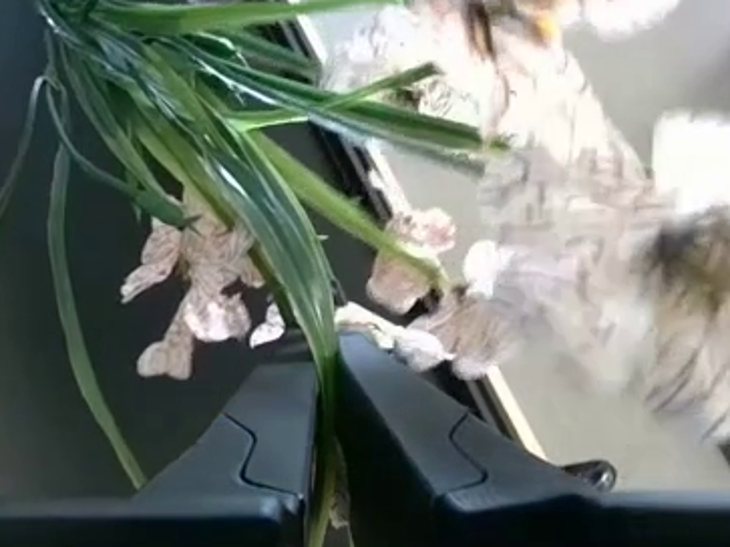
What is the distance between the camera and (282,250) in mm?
112

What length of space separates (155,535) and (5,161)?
49.0cm

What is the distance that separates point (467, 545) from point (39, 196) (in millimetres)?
464

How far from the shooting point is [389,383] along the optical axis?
85 mm

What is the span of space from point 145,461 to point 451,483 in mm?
381

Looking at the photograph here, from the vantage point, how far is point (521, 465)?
0.219 feet

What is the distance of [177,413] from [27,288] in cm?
13.3

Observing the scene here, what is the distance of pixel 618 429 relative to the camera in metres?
1.575

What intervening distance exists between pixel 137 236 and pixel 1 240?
0.094 metres

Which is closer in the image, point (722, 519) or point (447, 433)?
point (722, 519)

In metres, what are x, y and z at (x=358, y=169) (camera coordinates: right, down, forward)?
(-0.007, -0.084, 0.531)

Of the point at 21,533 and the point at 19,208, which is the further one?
the point at 19,208

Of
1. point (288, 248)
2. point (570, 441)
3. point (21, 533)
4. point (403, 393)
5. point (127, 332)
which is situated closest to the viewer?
point (21, 533)

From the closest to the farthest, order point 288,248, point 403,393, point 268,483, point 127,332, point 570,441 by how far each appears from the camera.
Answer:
point 268,483 → point 403,393 → point 288,248 → point 127,332 → point 570,441

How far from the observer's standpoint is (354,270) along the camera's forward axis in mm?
506

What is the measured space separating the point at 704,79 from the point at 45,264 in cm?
227.5

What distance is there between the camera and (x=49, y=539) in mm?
32

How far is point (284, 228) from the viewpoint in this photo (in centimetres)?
11.3

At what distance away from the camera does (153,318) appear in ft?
1.437

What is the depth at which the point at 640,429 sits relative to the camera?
159.4 centimetres

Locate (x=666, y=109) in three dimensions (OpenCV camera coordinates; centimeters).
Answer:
(89.1, -49.4, 207.3)

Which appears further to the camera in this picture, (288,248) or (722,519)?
(288,248)

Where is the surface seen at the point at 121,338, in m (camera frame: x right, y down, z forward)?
(-0.165, 0.044, 0.424)
